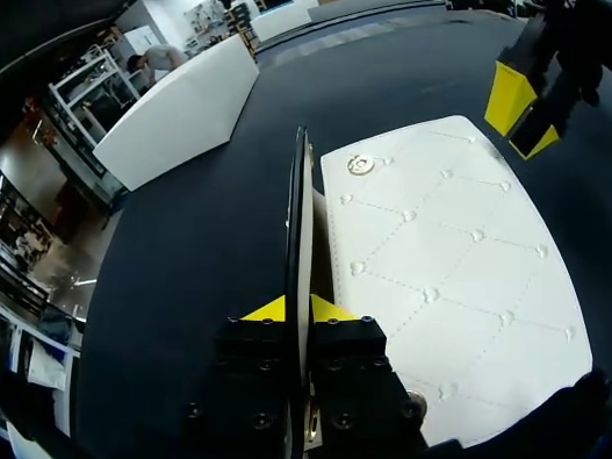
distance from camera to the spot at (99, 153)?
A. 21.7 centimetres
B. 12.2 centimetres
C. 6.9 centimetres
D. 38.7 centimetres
D. 38.7 centimetres
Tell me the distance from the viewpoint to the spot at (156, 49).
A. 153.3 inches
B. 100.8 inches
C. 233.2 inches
B. 100.8 inches
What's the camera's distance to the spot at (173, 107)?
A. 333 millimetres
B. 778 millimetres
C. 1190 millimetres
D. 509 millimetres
A. 333 millimetres
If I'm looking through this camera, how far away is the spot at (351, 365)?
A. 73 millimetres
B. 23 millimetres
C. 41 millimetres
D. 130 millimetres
A. 73 millimetres
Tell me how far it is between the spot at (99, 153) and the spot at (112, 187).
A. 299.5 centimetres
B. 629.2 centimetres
A. 299.5 centimetres
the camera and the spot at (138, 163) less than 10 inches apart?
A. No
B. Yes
A. No
